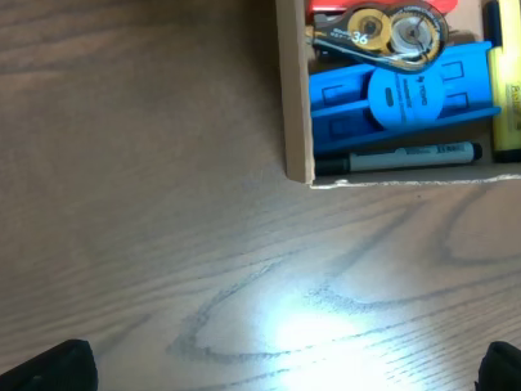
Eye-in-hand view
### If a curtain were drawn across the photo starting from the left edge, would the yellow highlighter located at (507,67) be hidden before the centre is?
No.

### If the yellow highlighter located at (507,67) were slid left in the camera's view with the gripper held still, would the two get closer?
Yes.

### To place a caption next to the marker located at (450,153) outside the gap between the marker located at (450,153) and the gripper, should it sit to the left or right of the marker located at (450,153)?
Right.

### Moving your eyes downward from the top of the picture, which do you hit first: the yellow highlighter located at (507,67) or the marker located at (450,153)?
The yellow highlighter.

